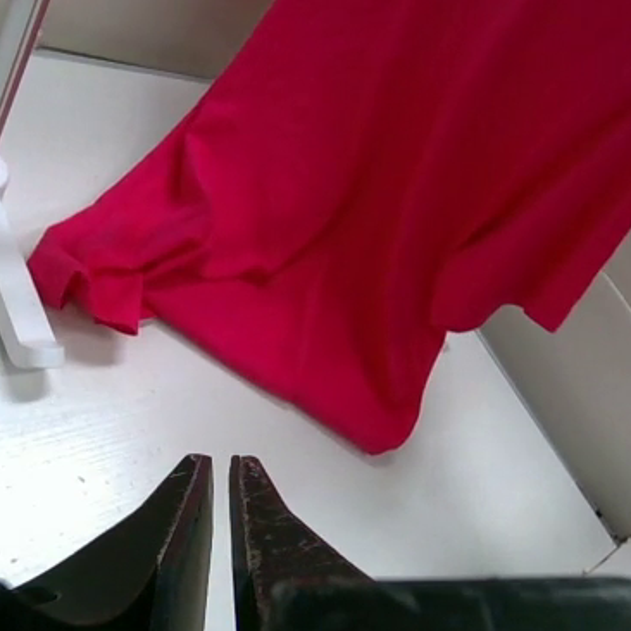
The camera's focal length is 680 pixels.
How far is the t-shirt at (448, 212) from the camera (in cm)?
60.8
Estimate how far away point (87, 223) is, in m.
0.537
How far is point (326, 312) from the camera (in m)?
0.650
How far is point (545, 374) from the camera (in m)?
0.852
